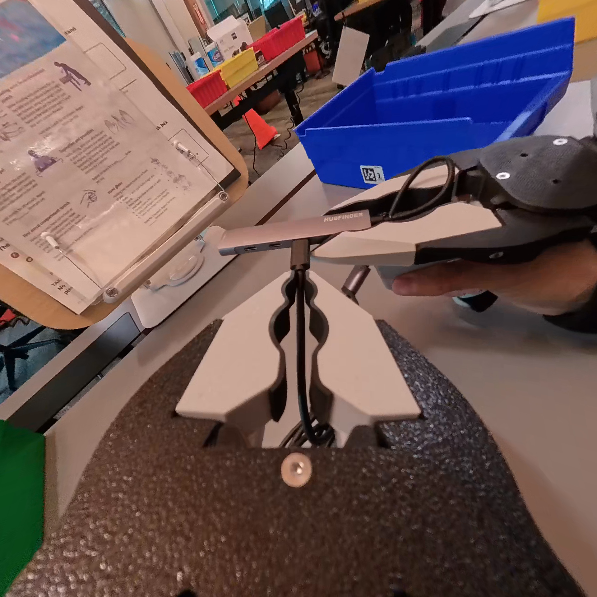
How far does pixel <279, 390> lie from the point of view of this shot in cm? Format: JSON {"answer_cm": 7}
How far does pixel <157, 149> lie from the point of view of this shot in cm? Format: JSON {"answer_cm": 33}
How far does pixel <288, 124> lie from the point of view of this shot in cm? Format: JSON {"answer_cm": 334}
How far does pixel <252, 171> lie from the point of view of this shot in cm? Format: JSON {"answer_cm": 278}
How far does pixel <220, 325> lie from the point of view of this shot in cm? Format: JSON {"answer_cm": 9}
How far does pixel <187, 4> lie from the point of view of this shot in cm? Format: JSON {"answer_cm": 493}
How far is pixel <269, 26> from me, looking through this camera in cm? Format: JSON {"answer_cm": 456}
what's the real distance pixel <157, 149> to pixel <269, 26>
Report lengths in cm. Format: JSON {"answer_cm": 637}
